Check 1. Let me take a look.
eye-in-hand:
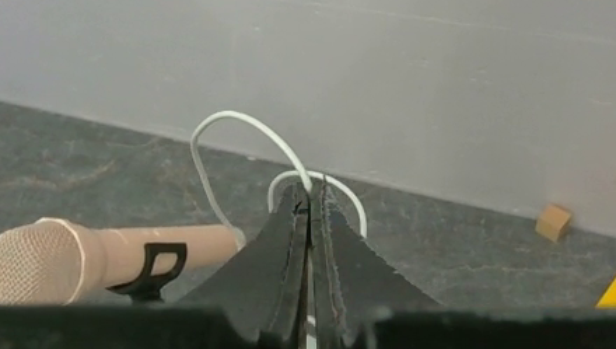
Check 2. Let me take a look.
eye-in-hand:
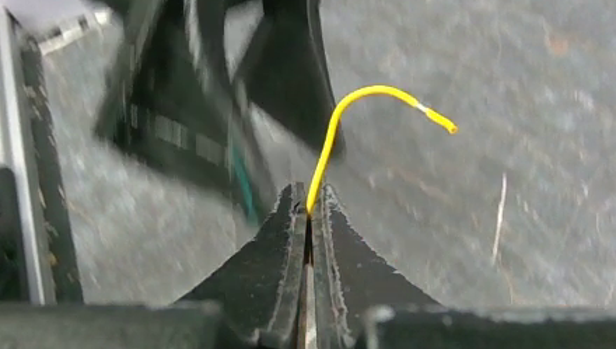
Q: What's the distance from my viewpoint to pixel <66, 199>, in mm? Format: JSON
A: {"value_mm": 527}
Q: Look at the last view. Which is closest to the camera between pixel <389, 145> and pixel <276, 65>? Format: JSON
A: {"value": "pixel <276, 65>"}
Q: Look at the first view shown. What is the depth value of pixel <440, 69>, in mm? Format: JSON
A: {"value_mm": 568}
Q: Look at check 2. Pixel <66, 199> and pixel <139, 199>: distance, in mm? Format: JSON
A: {"value_mm": 69}
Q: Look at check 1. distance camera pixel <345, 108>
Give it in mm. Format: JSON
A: {"value_mm": 656}
